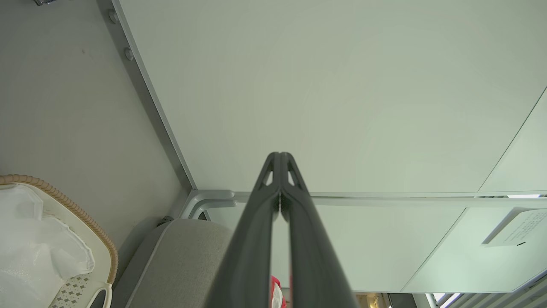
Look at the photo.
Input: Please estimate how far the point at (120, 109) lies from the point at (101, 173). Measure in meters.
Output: 0.209 meters
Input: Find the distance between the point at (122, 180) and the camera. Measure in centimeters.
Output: 62.2 centimeters
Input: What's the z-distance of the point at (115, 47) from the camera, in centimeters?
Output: 59.5 centimeters
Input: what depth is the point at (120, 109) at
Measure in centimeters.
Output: 62.5 centimeters
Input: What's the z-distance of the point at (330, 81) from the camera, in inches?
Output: 23.8 inches
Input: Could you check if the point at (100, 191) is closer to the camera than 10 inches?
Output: No
